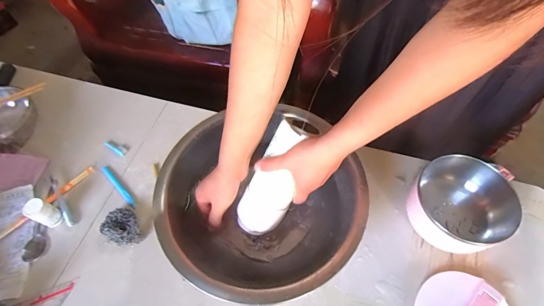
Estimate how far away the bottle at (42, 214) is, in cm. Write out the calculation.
Endpoints: (24, 204), (61, 222)
Physical size ≈ 7.2 cm
Size in the image = √((61 − 24)² + (222 − 204)²) = 41 px
Focal length ≈ 300 px
Distance = focal length × physical size ÷ size in the image = 300 × 7.2 ÷ 41 = 52.7 cm
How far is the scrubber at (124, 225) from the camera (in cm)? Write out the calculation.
Endpoints: (99, 227), (139, 227)
Physical size ≈ 7.2 cm
Size in the image = 139 − 99 = 40 px
Distance = focal length × physical size ÷ size in the image = 300 × 7.2 ÷ 40 = 54.0 cm
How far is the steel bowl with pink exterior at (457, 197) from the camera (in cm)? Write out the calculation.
Endpoints: (406, 203), (520, 204)
Physical size ≈ 19.0 cm
Size in the image = √((520 − 406)² + (204 − 203)²) = 114 px
Distance = focal length × physical size ÷ size in the image = 300 × 19.0 ÷ 114 = 50.0 cm
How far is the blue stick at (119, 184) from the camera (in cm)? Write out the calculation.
Endpoints: (103, 166), (135, 207)
Physical size ≈ 10.2 cm
Size in the image = √((135 − 103)² + (207 − 166)²) = 52 px
Distance = focal length × physical size ÷ size in the image = 300 × 10.2 ÷ 52 = 58.8 cm
